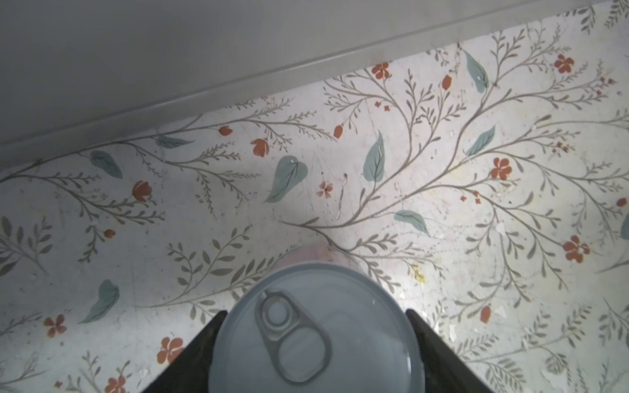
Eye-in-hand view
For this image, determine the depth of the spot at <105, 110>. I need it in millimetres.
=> Depth: 113 millimetres.
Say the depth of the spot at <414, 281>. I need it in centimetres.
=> About 14.7 centimetres.
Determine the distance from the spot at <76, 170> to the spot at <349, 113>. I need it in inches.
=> About 6.9 inches apart.
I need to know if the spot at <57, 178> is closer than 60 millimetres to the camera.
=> Nope
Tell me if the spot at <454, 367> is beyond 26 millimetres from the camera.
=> Yep
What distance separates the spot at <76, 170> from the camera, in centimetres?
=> It's 13.6 centimetres away.
